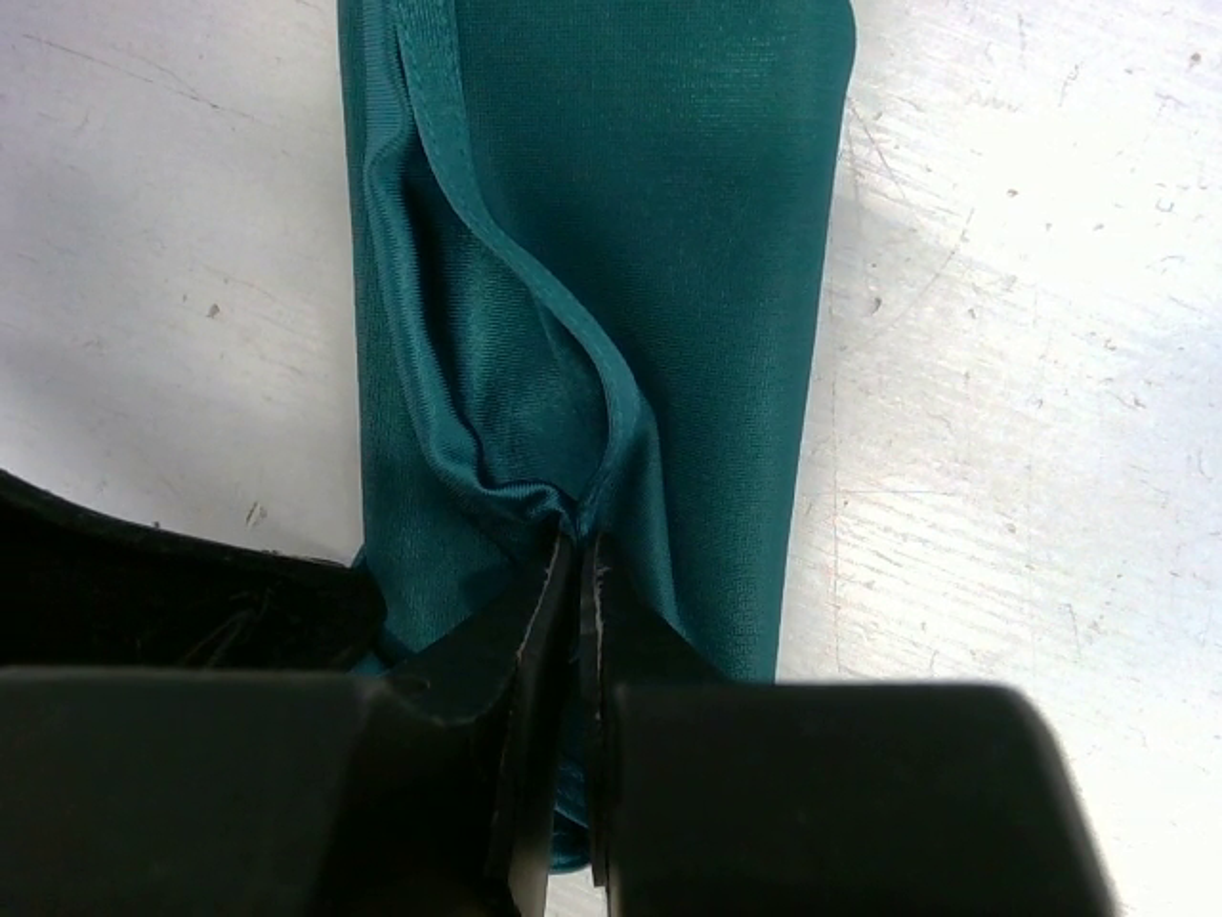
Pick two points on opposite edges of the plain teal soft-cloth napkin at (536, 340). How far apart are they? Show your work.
Physical size ≈ 8.6 cm
Edges: (359, 340), (812, 340)
Size in pixels = 812 - 359 = 453 px
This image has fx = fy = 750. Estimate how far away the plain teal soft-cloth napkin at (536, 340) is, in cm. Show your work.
Depth = focal length * physical size / size in pixels = 750 * 8.6 / 453 = 14.2 cm
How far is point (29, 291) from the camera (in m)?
0.161
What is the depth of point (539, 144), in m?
0.131
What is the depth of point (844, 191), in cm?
12.9
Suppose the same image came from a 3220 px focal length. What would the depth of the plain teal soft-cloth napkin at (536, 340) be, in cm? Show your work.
Depth = focal length * physical size / size in pixels = 3220 * 8.6 / 453 = 61.1 cm
